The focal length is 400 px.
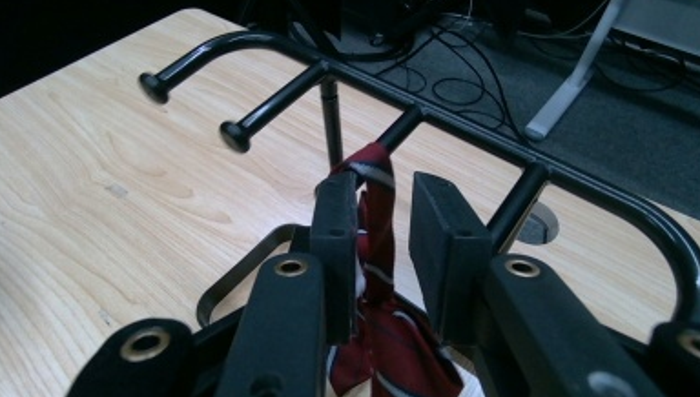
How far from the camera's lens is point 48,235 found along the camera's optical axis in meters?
0.34

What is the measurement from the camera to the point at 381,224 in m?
0.14

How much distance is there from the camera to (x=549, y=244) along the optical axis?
0.32 metres

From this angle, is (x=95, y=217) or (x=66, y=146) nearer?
(x=95, y=217)

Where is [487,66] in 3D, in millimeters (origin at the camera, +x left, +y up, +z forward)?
(-556, 534, 1585)

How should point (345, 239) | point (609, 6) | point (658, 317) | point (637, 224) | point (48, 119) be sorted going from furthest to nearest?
point (609, 6) → point (48, 119) → point (658, 317) → point (637, 224) → point (345, 239)

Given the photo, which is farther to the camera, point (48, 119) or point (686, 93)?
point (686, 93)

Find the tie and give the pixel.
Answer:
[372, 170]

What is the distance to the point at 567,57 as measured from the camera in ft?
5.31

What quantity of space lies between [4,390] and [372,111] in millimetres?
374

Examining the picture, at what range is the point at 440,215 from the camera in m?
0.08

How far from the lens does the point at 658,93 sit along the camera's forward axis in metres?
1.46

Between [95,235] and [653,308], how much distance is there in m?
0.44

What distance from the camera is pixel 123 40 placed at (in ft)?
1.74

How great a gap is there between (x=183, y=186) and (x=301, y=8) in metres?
1.27

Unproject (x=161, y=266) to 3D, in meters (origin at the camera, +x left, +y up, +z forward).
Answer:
(0.150, -0.054, 0.316)

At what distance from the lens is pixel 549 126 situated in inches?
51.58

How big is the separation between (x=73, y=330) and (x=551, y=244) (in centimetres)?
37.0
